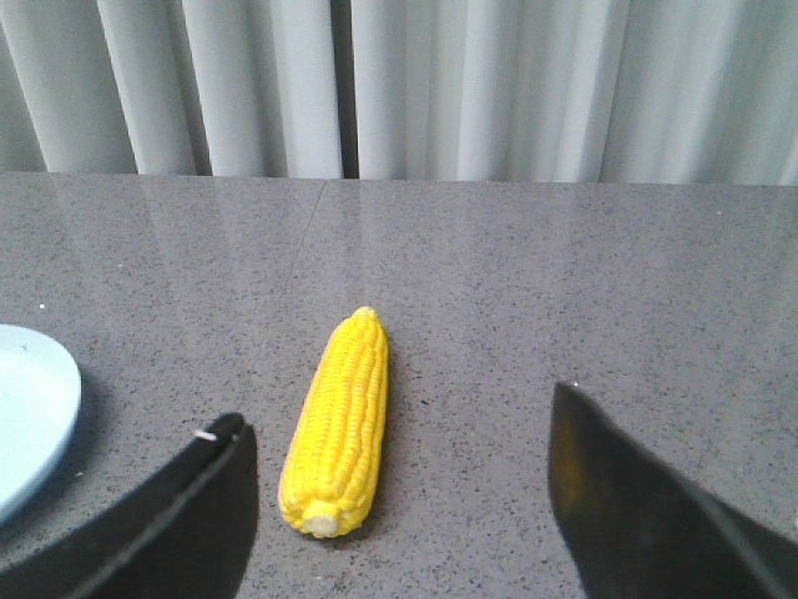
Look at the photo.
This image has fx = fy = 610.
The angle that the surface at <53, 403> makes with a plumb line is 62 degrees.
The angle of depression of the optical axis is 35 degrees.
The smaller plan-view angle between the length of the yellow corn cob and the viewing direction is 6 degrees.
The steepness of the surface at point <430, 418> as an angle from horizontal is 0 degrees.
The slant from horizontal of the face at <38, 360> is 47 degrees.
